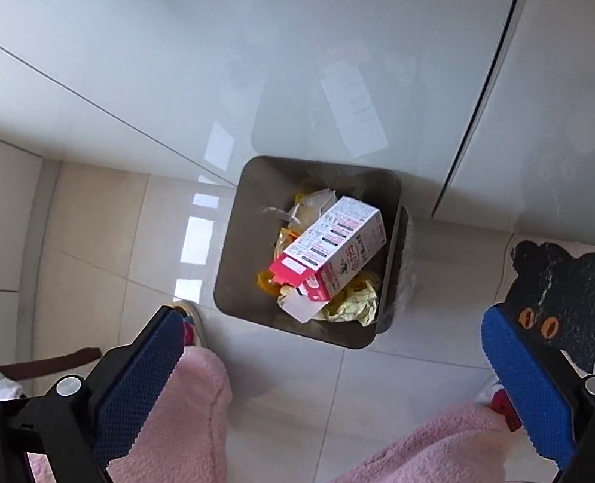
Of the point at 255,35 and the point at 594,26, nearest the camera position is the point at 594,26.
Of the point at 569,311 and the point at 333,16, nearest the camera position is the point at 333,16.
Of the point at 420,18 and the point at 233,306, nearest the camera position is the point at 420,18.
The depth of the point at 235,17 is 15.9 centimetres.
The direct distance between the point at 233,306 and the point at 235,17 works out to 34.0 centimetres.
